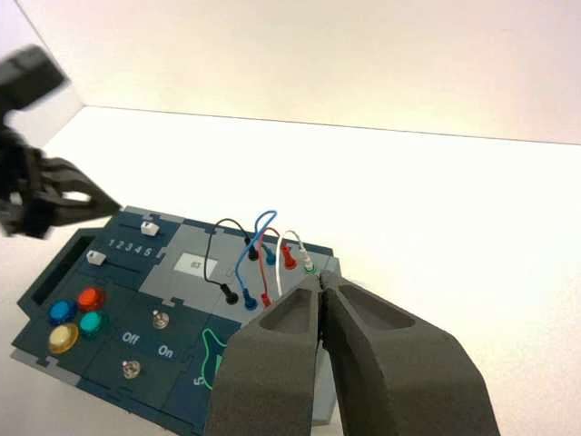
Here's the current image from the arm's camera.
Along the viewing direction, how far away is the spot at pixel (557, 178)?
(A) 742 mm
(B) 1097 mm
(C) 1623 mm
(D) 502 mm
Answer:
(D) 502 mm
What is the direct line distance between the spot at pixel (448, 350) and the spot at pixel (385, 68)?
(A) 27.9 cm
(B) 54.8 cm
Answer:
(B) 54.8 cm
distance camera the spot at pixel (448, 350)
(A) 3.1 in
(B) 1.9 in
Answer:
(A) 3.1 in
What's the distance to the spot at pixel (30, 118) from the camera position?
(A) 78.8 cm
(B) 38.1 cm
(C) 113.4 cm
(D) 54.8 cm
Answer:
(A) 78.8 cm
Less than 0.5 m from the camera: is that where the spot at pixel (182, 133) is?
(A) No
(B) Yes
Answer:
(A) No
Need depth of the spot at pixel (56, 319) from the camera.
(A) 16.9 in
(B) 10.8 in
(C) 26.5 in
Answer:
(A) 16.9 in
